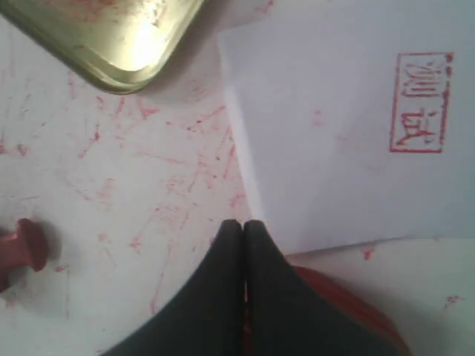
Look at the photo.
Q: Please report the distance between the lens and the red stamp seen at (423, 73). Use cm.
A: 15.2 centimeters
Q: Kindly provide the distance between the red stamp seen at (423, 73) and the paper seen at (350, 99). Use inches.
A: 1.2 inches
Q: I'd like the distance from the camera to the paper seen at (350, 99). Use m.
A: 0.159 meters
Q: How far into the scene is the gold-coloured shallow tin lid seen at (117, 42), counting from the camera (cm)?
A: 17.4 centimeters
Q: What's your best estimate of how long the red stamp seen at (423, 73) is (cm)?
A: 4.1 centimeters
